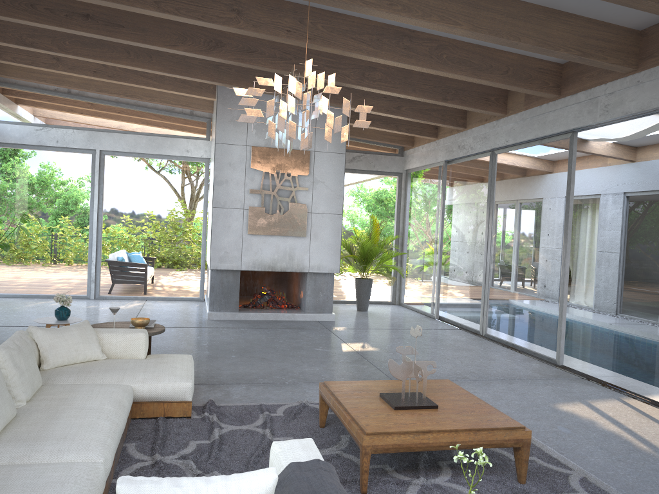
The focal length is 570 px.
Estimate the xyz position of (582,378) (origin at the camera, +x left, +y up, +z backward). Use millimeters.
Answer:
(-2733, -1424, -6176)

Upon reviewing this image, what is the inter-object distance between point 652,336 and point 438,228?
3.88 m

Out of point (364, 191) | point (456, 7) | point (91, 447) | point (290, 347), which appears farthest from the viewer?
point (364, 191)

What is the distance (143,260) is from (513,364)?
22.5 feet

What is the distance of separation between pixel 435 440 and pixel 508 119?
5589 millimetres

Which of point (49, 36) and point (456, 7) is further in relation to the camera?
point (49, 36)

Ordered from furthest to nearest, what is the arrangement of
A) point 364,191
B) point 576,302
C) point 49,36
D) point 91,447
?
point 576,302 → point 364,191 → point 49,36 → point 91,447

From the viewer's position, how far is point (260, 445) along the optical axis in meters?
3.76

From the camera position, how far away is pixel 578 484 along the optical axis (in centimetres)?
344

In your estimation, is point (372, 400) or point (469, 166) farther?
point (469, 166)

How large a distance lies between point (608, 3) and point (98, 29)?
17.4 feet

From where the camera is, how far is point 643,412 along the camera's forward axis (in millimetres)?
4996

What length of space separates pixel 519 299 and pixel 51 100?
8.46 m

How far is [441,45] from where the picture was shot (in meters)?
6.24

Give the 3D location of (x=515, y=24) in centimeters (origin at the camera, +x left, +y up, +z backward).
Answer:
(-167, 201, -515)

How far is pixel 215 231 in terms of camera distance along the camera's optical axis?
866cm

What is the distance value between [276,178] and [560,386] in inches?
198

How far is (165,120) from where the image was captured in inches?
412

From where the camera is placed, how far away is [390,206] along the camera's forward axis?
11562mm

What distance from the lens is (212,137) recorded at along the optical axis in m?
9.84

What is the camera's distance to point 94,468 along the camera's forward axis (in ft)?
8.82

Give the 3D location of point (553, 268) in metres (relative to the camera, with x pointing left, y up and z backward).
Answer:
(-2.70, -0.26, -6.89)

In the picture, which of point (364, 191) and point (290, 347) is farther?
point (364, 191)
